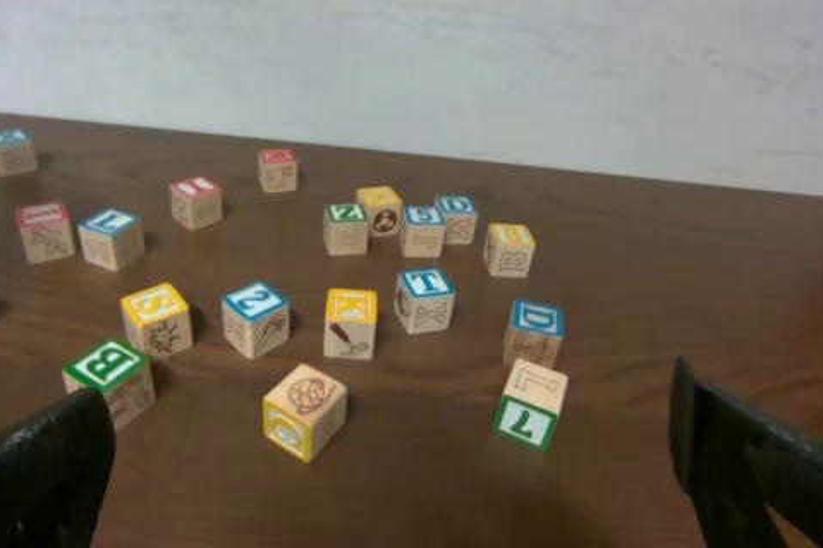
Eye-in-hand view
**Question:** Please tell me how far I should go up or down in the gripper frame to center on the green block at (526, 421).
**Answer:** Go 13.9 cm down.

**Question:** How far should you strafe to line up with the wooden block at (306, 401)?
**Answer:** I'd say 4.0 cm left.

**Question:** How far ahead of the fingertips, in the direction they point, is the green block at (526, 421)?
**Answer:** About 15.4 cm, forward only.

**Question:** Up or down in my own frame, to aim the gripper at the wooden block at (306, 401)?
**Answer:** Move down.

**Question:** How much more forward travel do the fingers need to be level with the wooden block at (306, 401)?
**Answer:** About 14.1 cm along the axis.

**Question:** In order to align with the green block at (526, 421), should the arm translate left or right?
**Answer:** Pretty sure it's right.

